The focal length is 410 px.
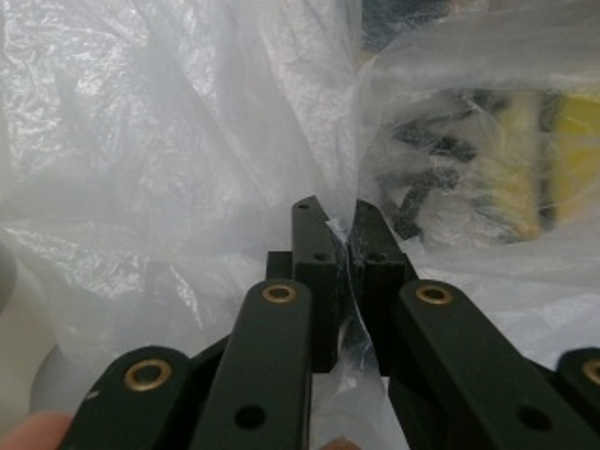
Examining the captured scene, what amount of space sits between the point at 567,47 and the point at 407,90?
8.1 centimetres

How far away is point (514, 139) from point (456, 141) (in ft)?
0.089

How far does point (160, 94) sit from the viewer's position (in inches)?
6.95

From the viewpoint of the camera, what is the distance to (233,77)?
0.559 ft

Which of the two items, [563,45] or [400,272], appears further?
[563,45]

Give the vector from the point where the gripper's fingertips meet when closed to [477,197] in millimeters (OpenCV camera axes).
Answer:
(67, -19, 58)

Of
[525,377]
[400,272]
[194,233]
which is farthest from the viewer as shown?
[194,233]

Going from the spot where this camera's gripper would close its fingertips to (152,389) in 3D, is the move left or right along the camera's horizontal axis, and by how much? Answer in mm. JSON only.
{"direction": "left", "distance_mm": 28}

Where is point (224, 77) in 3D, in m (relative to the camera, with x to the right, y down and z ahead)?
(-0.032, -0.062, 0.171)

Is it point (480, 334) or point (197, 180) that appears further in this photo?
point (197, 180)

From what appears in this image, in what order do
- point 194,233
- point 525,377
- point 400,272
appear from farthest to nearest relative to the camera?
point 194,233
point 400,272
point 525,377

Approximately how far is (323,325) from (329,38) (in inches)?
5.05

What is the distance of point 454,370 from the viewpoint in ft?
0.192

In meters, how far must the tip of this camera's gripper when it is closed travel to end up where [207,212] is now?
0.069

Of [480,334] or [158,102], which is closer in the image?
[480,334]

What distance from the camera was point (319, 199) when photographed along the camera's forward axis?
0.131 m

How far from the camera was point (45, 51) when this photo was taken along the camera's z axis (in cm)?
18.0

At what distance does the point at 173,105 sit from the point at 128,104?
0.021 meters

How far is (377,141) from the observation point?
0.172 meters

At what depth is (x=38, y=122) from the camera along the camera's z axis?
173 millimetres

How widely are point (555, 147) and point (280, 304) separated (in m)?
0.166

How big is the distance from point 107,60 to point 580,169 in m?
0.215

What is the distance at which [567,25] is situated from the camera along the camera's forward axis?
0.192 metres

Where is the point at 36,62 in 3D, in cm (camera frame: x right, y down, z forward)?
(-11.9, -7.3, 17.9)

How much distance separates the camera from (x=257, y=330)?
0.214 feet

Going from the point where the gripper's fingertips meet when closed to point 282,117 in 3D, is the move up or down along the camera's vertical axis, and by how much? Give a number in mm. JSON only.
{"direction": "up", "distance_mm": 50}

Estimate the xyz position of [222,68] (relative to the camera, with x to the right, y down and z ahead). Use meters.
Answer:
(-0.033, -0.067, 0.172)
